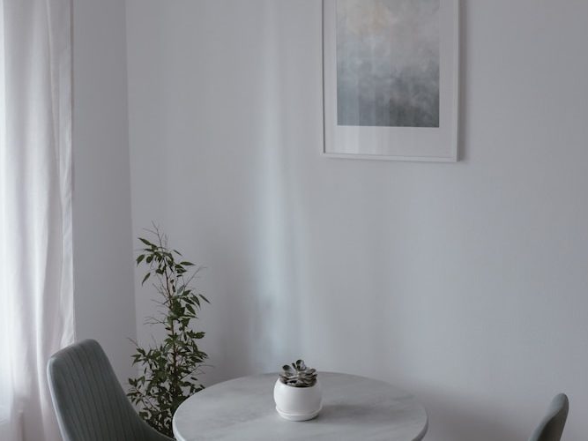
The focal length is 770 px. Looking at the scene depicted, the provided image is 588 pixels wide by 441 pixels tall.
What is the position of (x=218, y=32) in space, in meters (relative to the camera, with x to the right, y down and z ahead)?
(-0.31, -0.76, 3.11)

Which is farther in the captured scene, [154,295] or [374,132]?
[154,295]

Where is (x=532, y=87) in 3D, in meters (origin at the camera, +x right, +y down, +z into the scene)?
(0.75, -0.42, 2.41)

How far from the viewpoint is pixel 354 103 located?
279 cm

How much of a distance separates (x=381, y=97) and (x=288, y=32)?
19.1 inches

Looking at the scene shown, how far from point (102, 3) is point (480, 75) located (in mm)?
1649

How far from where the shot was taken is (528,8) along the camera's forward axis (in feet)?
7.85

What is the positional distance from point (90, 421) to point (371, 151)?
132cm

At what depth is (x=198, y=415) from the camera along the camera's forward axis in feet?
7.99

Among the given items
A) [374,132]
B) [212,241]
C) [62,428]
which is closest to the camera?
[62,428]

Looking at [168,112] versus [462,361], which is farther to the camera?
[168,112]

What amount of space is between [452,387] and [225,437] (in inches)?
34.0

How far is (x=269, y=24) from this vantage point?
2972mm

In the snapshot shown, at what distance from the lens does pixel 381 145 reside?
2.74 meters

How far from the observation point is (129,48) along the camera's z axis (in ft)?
11.0

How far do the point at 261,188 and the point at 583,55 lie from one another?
132 cm

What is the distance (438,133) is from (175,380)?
1.40 meters

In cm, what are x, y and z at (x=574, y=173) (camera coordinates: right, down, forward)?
(87, -15, 236)

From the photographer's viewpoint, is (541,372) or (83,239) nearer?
(541,372)

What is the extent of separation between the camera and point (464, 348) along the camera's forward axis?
2.63 meters

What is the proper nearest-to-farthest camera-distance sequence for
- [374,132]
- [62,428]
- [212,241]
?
[62,428], [374,132], [212,241]

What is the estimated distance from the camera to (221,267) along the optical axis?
323 cm

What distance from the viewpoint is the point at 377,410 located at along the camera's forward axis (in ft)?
7.99
